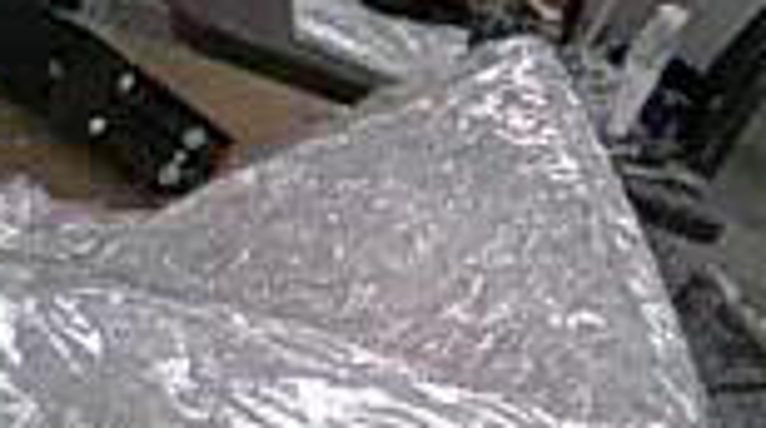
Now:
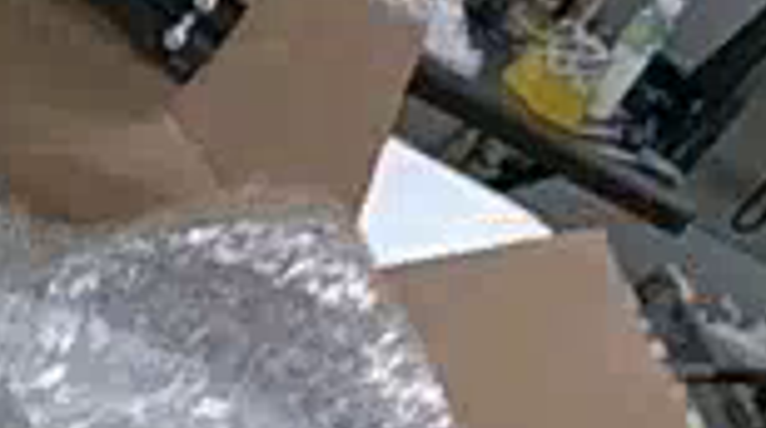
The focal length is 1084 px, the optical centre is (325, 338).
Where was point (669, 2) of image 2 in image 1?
[672, 14]
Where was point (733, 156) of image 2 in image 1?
[761, 144]
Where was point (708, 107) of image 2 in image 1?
[728, 102]
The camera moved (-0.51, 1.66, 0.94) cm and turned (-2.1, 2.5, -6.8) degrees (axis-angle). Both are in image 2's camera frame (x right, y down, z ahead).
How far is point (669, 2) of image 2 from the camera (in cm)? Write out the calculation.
Same point in image 1: (672, 14)
Lens distortion: small
Without the rotation = (672, 14) rotated by (2.1, -2.5, 6.8) degrees = (662, 16)
Shift in y = 16 − 2 = 14 px
Pixels from centre = 16 − 338 = -322 px
Depth = (focal length × move down − pixels from centre × move ahead) ÷ shift = (1084 × 1.66 − (-322) × 0.94) ÷ 14 = (1799.44 − (-302.68)) ÷ 14 = 2102.12 ÷ 14 = 150.2 cm
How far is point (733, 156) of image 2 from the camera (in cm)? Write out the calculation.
Same point in image 1: (761, 144)
Lens distortion: small
Without the rotation = (761, 144) rotated by (2.1, -2.5, 6.8) degrees = (731, 156)
Shift in x = 731 − 733 = -2 px, too small to triangulate
Depth ≈ 452.0 cm
